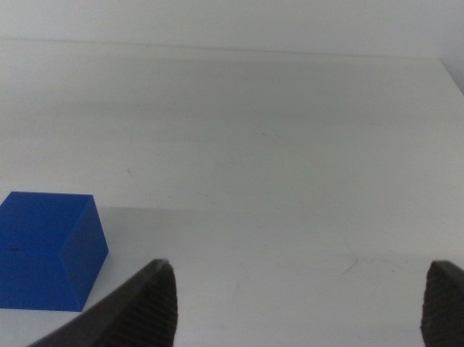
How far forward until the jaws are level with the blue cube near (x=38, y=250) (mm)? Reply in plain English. Depth-wise, along the approach, the blue cube near (x=38, y=250) lies in front of the fingers by 109 mm.
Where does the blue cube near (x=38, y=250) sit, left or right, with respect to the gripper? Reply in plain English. With the gripper as reference, the blue cube near (x=38, y=250) sits to the left.
